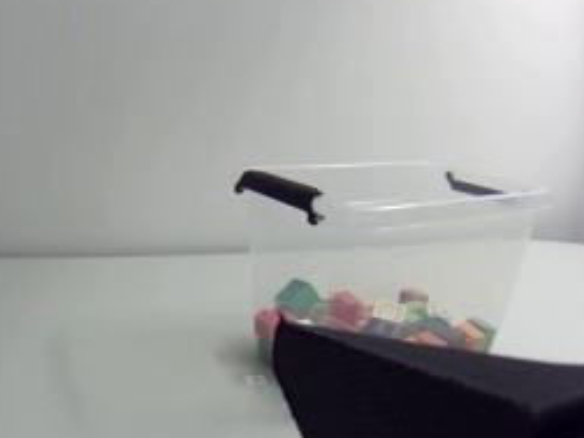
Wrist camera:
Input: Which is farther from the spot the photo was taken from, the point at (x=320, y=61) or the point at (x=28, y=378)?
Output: the point at (x=320, y=61)
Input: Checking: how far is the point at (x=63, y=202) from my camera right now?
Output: 72.7 centimetres
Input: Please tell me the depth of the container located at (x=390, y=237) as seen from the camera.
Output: 37.6 centimetres
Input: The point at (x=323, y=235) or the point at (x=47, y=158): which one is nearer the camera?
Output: the point at (x=323, y=235)
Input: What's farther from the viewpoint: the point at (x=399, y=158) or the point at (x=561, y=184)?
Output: the point at (x=561, y=184)
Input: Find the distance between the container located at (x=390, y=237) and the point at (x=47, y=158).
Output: 54.7 centimetres
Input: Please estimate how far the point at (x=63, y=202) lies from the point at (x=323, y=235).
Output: 49.5 centimetres
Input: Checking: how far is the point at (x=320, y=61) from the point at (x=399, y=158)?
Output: 22.2 centimetres
